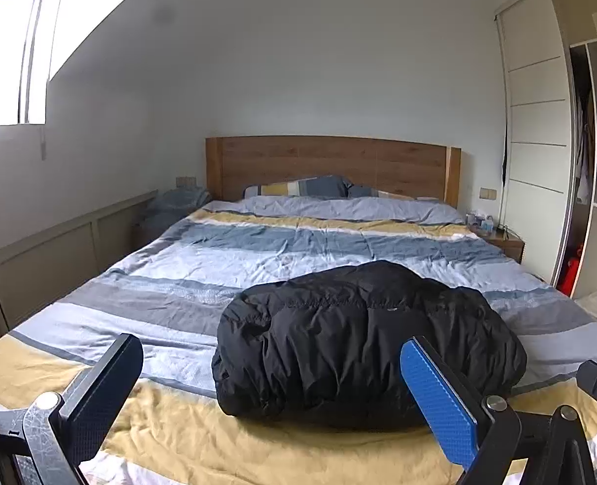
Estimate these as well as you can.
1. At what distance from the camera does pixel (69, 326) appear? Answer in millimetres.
557 mm
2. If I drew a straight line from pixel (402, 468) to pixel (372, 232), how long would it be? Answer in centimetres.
126.9 cm
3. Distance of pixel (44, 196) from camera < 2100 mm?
yes
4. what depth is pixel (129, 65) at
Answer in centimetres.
154.6 cm
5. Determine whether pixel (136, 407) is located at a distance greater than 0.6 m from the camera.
no
